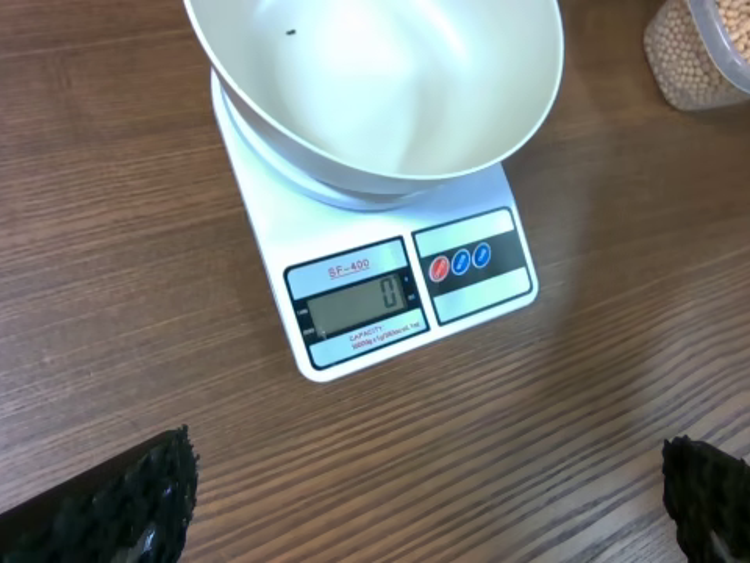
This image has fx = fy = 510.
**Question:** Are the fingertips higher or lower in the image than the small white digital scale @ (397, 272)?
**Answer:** lower

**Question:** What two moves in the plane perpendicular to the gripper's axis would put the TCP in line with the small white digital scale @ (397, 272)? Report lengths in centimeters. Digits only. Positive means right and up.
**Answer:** [-2.4, -4.6]

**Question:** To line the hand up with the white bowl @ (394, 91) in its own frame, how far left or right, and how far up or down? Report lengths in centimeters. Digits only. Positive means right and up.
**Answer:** [-2.6, 4.4]

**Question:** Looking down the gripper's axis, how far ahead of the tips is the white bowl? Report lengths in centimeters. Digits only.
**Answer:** 22.4

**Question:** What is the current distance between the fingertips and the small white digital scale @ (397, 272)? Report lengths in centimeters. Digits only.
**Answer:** 18.9

